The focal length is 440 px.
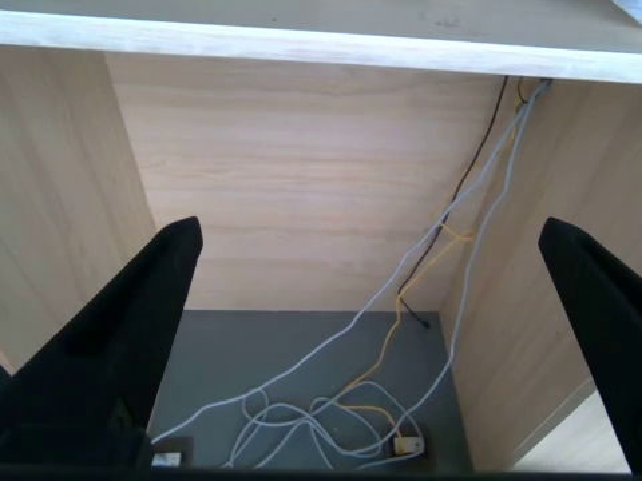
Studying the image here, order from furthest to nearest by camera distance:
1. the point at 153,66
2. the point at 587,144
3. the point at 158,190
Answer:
the point at 158,190
the point at 153,66
the point at 587,144

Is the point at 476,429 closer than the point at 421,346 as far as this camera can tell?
Yes

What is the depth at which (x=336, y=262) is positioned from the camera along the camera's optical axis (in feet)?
3.873

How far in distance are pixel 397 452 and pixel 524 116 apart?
81.1 centimetres

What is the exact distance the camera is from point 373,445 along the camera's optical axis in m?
1.078

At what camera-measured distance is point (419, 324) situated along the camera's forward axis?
1.292 meters

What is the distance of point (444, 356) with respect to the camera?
1.229m

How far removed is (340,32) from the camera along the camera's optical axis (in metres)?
0.249

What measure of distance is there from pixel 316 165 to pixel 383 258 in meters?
0.344

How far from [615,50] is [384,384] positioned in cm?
104.6

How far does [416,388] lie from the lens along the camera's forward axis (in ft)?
3.842

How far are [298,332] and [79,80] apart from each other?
0.815m

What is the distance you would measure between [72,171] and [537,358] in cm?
84.7

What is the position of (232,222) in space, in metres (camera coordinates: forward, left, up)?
(1.071, 0.208, 0.040)

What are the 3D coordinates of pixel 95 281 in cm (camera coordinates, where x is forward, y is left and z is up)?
(78.5, 38.5, -7.1)

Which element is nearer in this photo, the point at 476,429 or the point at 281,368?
the point at 476,429

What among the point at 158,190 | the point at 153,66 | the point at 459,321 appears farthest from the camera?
the point at 459,321

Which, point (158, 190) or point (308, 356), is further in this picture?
point (308, 356)

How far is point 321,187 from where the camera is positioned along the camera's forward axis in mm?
1002

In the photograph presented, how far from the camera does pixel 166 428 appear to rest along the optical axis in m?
1.098

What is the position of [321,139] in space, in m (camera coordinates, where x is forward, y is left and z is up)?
(0.917, -0.003, 0.203)

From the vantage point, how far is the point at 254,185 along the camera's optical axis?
0.996 meters
